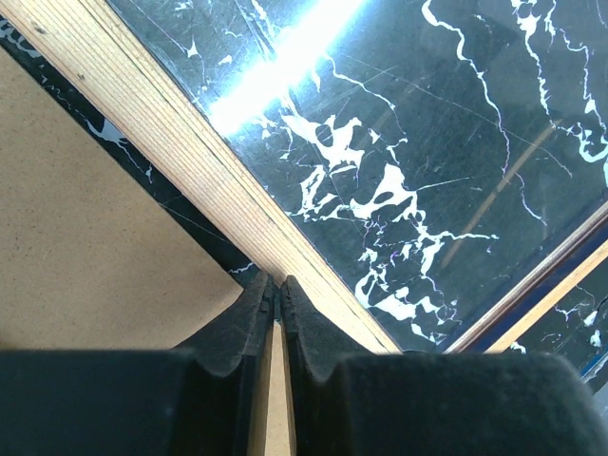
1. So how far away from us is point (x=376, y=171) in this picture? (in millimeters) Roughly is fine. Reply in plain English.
The camera is 175mm from point (x=376, y=171).
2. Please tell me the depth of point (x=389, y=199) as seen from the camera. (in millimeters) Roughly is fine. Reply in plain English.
The depth is 184mm.
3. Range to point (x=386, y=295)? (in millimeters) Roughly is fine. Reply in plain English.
I'd estimate 211mm.
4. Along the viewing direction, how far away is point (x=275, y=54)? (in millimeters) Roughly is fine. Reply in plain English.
Its depth is about 135mm.
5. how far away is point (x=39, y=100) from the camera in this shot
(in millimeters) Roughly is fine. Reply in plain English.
Its depth is about 106mm.
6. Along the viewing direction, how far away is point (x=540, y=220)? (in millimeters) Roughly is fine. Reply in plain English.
Approximately 241mm.
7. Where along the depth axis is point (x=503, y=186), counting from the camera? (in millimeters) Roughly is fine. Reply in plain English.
It's roughly 215mm from the lens.
